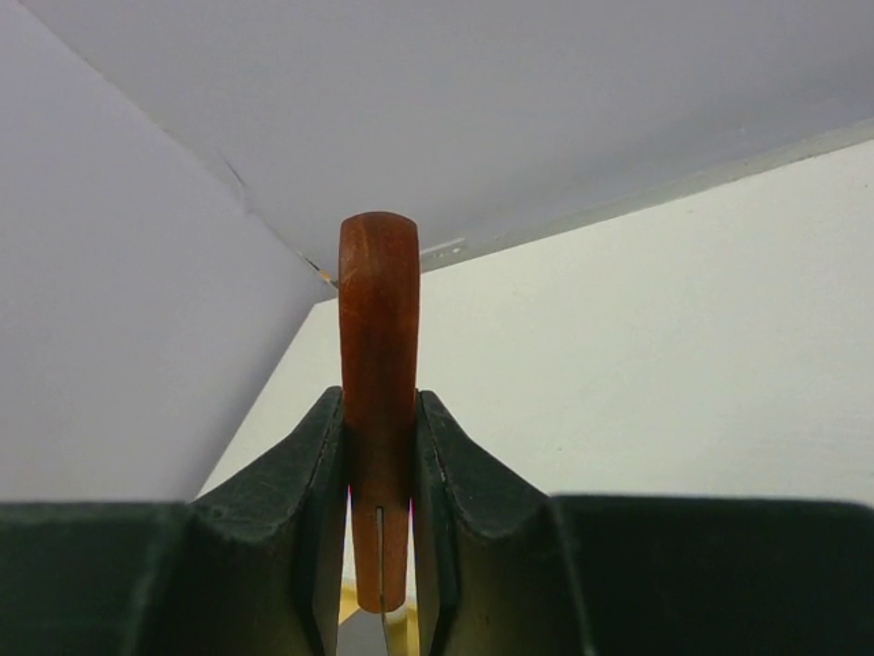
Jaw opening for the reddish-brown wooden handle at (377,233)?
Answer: 13 mm
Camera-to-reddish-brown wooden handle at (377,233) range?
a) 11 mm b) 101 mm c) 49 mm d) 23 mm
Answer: b)
